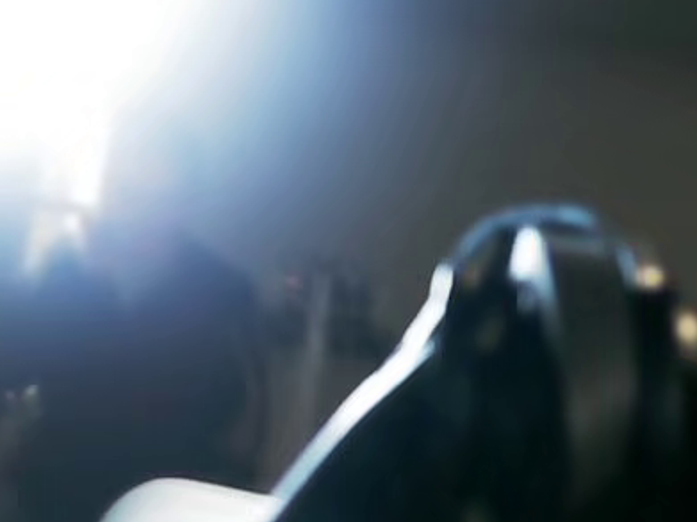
Of pixel (539, 150) and pixel (330, 332), the one sitting further away is pixel (539, 150).
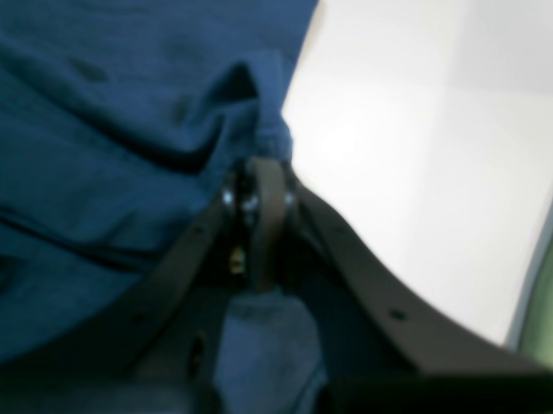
Of pixel (412, 145) and pixel (47, 229), the one sitting further away is pixel (412, 145).
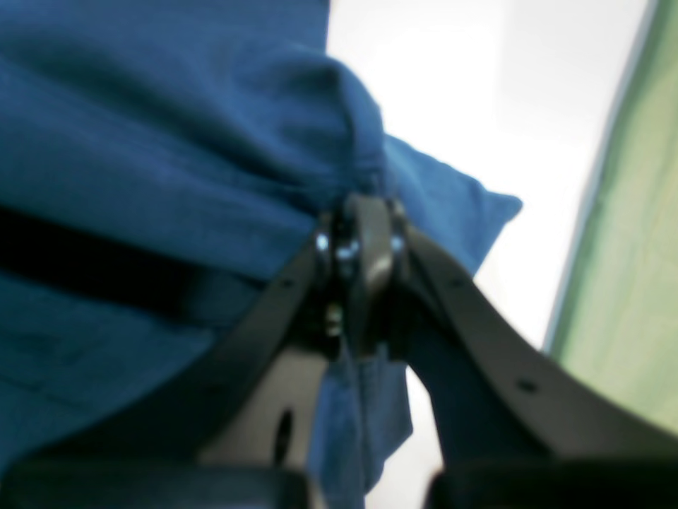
Of pixel (426, 118) and pixel (584, 144), the one sitting further away is pixel (584, 144).
